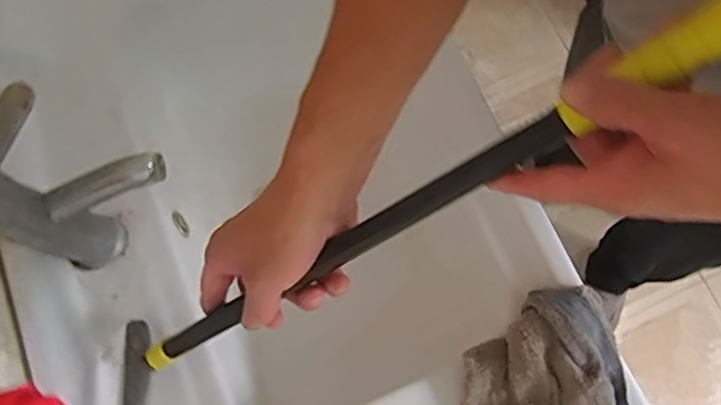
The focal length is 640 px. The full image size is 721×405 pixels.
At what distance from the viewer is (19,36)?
2.239 ft

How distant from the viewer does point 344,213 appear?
0.430m

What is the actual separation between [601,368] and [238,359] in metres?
0.334

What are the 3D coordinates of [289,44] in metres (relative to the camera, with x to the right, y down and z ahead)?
(-0.080, -0.185, 0.760)

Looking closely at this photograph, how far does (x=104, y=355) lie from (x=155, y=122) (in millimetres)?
247

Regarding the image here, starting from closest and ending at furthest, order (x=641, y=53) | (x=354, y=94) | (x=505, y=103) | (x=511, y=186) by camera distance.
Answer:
(x=641, y=53), (x=511, y=186), (x=354, y=94), (x=505, y=103)

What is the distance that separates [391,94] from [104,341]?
38.9 centimetres

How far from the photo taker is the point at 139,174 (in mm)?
554

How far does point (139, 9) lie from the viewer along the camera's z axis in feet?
2.358

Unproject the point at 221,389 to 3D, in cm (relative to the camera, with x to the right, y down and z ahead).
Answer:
(-12.4, 17.2, 61.8)

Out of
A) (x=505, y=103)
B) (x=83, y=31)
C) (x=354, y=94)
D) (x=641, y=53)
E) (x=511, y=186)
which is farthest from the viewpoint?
(x=505, y=103)

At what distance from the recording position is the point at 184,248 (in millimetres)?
683

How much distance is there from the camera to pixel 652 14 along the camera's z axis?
1.219ft

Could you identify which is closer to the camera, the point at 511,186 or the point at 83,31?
the point at 511,186

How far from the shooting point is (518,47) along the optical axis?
1.599m

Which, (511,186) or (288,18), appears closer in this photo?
(511,186)

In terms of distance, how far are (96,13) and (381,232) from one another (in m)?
0.464

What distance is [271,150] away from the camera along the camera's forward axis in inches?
30.71

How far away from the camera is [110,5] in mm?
710

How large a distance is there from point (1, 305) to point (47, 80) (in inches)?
9.07

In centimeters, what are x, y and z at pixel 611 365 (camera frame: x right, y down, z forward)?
(21.5, 14.0, 52.7)

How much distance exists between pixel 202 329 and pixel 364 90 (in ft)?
0.806

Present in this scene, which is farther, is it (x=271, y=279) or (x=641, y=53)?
(x=271, y=279)
